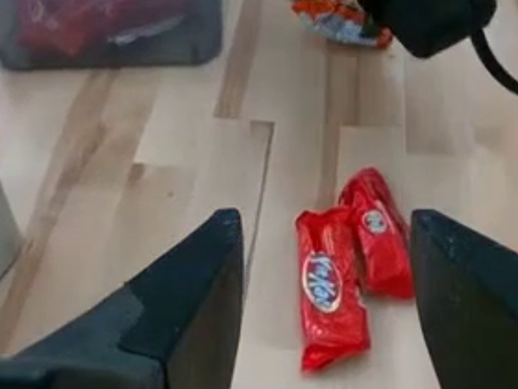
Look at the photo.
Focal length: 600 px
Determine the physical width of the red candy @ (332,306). 28 millimeters
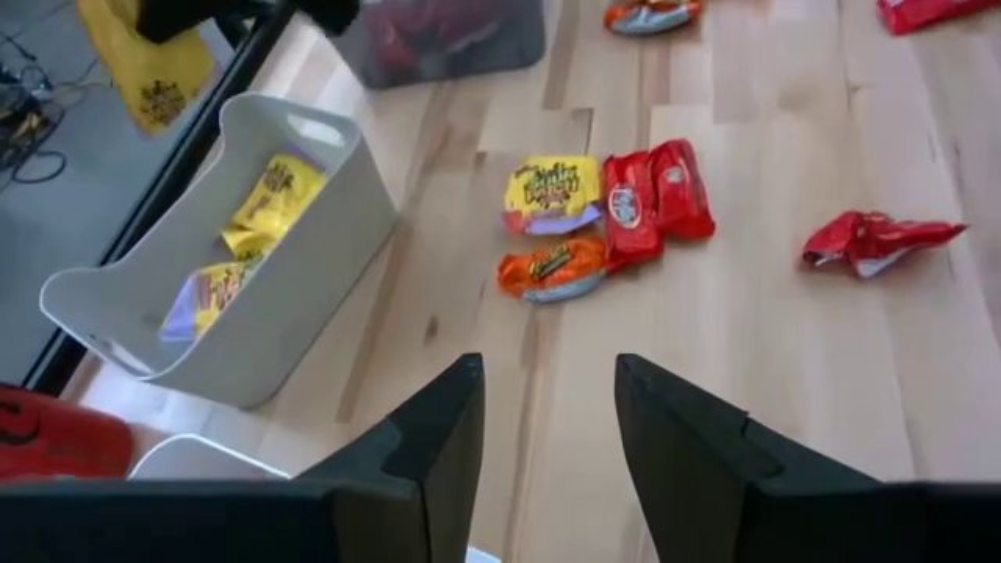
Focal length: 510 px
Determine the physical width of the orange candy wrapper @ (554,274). 33 millimeters
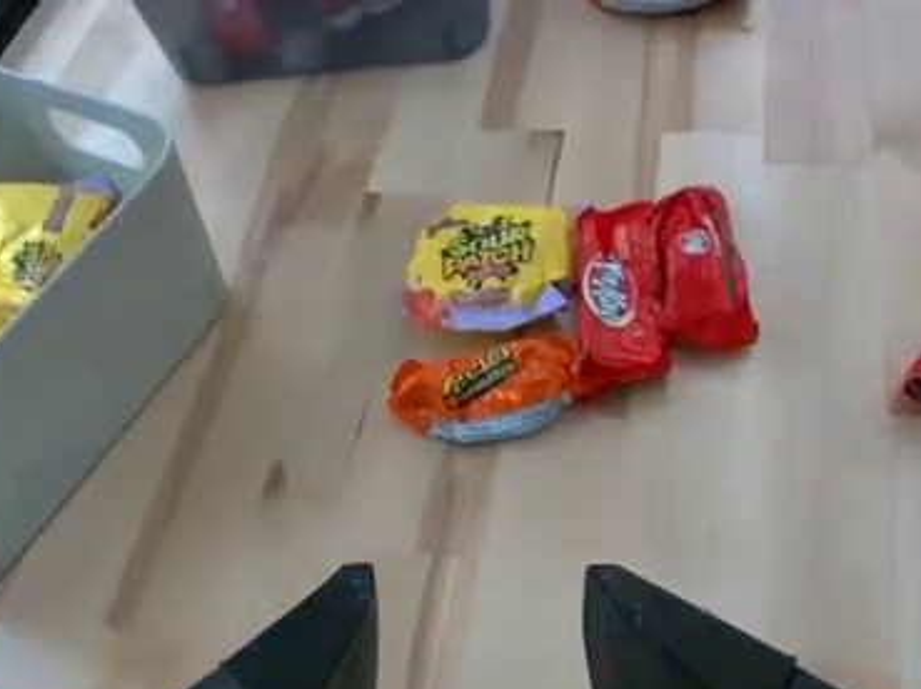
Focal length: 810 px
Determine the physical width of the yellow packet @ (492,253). 67 millimeters
